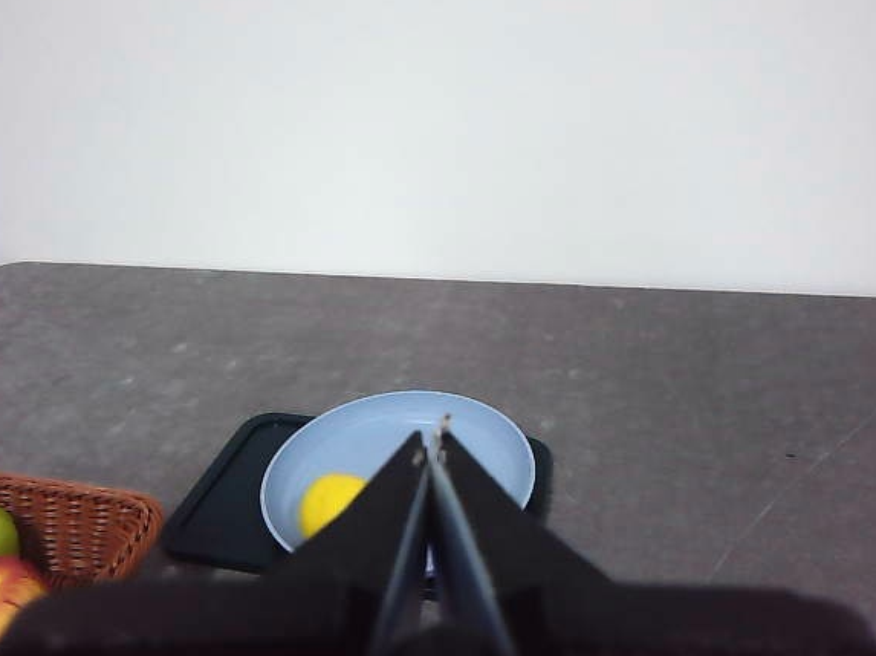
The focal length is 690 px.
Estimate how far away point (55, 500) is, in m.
0.462
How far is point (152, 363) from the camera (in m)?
0.717
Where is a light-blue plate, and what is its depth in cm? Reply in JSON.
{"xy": [355, 436], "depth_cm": 55.8}
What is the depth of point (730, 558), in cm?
45.2
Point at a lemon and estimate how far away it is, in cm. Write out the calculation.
Location: (332, 493)
Edge pixels: (299, 524), (349, 474)
Span in the image = sqrt((349 - 299)^2 + (524 - 474)^2) = 71 px
Physical span ≈ 4.4 cm
Distance from the camera = focal length * physical span / span in the image = 690 * 4.4 / 71 = 42.8 cm
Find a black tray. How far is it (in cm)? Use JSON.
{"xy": [216, 528], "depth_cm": 49.9}
